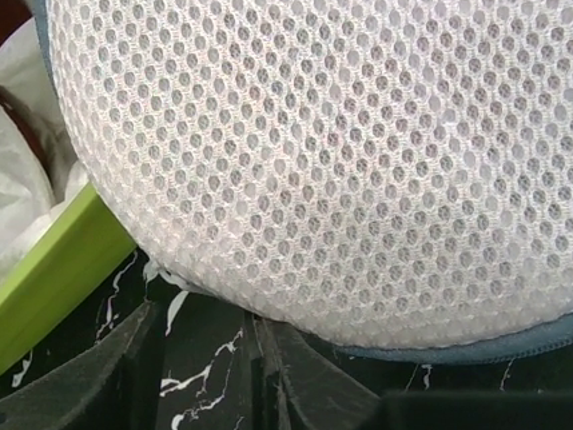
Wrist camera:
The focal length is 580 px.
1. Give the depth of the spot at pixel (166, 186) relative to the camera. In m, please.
Roughly 0.136 m.
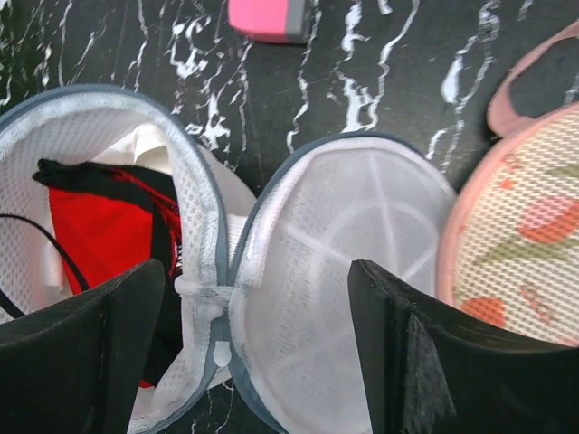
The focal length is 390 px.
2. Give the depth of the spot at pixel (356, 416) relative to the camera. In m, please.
Roughly 0.187 m.
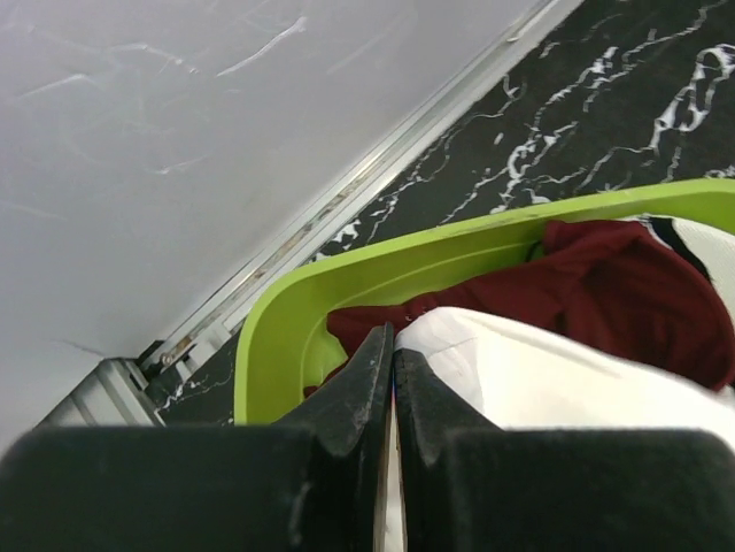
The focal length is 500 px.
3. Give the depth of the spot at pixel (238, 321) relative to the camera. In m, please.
Roughly 0.429 m.
